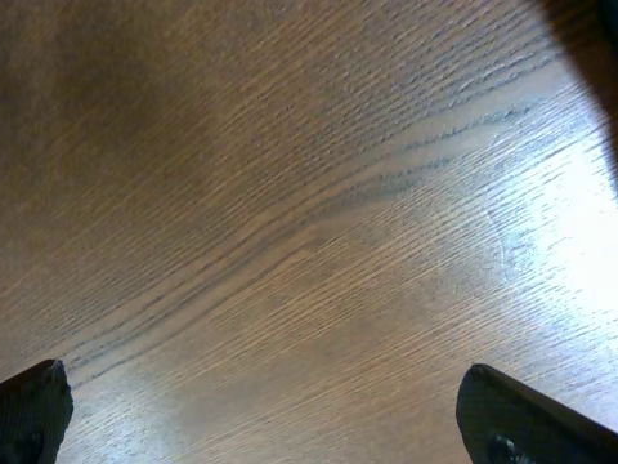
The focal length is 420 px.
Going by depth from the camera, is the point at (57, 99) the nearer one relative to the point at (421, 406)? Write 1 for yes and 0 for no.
1
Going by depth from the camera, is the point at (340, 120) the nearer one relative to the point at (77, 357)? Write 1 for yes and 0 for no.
1
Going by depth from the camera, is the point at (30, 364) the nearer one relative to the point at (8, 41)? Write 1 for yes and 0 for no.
0
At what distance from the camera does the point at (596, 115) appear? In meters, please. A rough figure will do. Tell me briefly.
Roughly 0.18 meters from the viewpoint.
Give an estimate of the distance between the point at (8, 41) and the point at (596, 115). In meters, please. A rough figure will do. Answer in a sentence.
The distance is about 0.24 meters.
